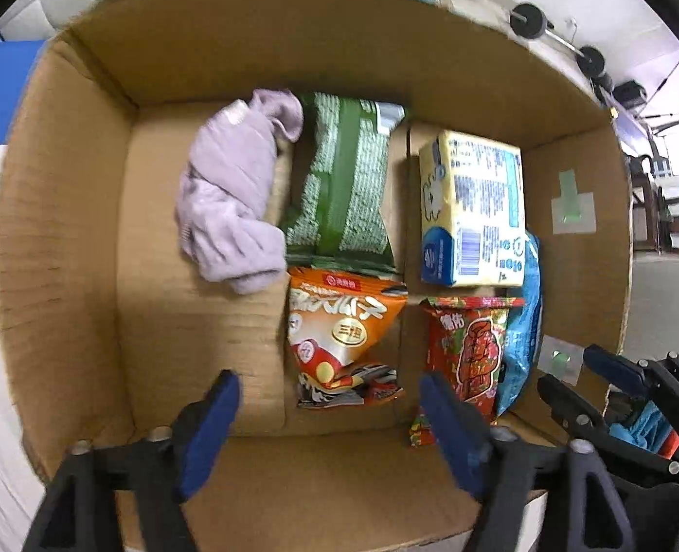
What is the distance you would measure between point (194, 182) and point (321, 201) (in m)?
0.06

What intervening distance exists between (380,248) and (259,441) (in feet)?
0.44

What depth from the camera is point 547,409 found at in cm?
16.2

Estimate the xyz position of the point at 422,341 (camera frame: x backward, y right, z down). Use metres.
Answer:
(-0.184, 0.054, 0.042)

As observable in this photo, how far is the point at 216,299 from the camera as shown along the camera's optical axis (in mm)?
154

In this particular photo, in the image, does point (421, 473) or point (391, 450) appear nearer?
point (421, 473)

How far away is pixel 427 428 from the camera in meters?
0.16

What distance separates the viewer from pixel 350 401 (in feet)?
0.47

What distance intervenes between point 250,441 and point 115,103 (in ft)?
0.70

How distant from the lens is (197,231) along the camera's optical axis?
116 millimetres

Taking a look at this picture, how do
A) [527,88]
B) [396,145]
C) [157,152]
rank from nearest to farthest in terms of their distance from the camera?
[527,88] → [157,152] → [396,145]

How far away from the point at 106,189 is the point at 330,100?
12.6 cm

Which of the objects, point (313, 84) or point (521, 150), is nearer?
point (313, 84)

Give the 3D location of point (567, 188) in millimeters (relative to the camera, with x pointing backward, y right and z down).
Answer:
(-157, 157, -62)

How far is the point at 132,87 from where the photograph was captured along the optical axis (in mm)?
111

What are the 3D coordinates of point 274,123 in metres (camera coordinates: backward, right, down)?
(-0.129, -0.031, -0.073)

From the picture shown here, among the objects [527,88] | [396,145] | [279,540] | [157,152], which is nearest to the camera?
[279,540]

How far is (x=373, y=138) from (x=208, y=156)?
75 mm

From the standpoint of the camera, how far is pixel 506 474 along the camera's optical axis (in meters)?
0.05

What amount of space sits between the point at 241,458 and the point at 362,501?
0.236ft

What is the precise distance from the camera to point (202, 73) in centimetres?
11.6

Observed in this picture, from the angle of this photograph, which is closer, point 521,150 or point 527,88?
point 527,88

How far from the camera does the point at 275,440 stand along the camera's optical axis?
0.16 metres
